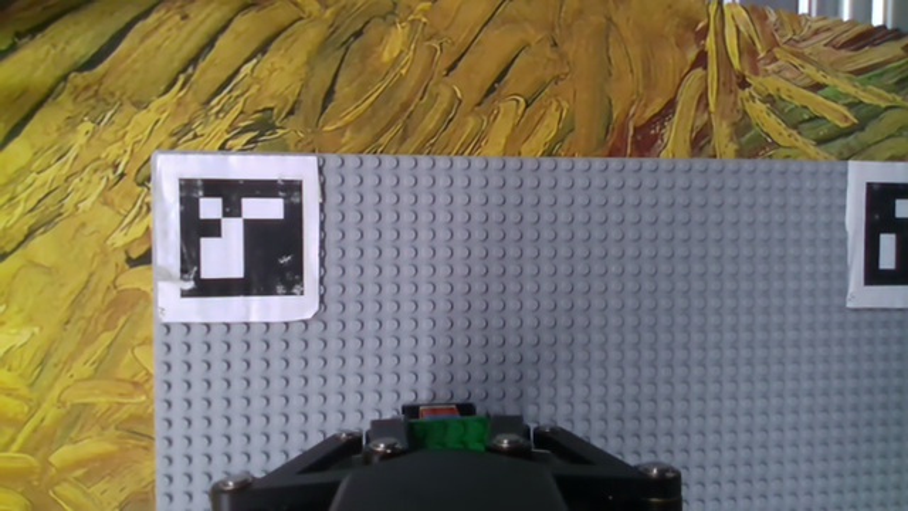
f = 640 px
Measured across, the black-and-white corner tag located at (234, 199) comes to 0.067 meters.
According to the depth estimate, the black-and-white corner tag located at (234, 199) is 0.271 meters from the camera.
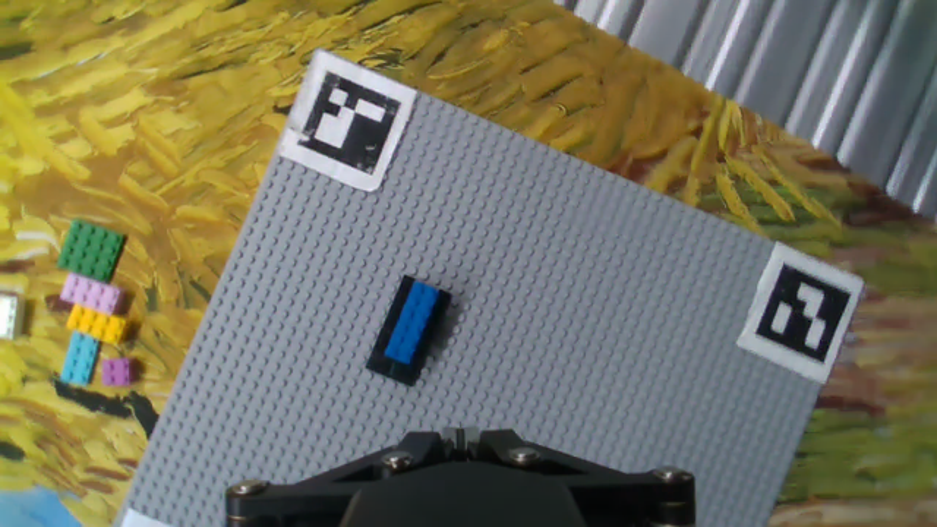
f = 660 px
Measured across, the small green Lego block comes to 0.033 meters.
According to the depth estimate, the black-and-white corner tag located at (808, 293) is 0.432 meters from the camera.
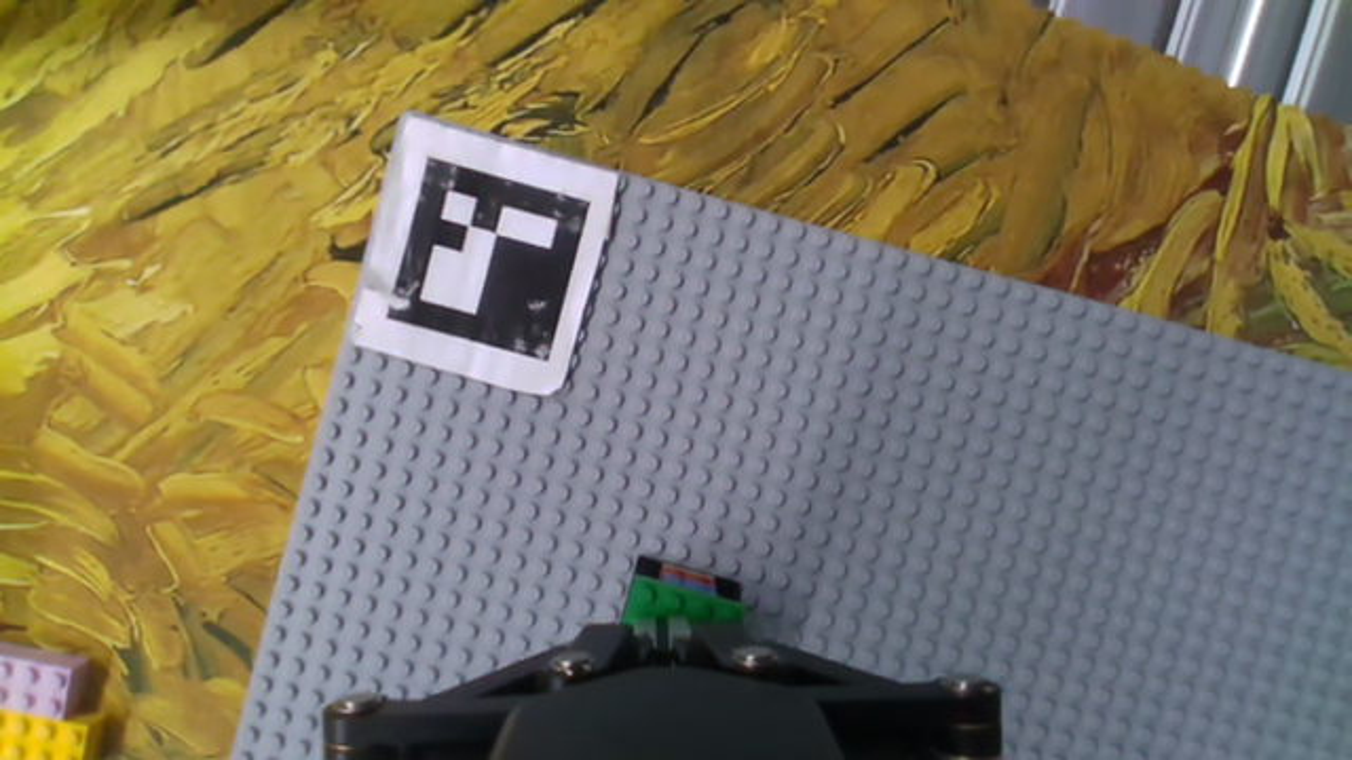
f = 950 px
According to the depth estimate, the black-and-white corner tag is 0.286 meters from the camera.
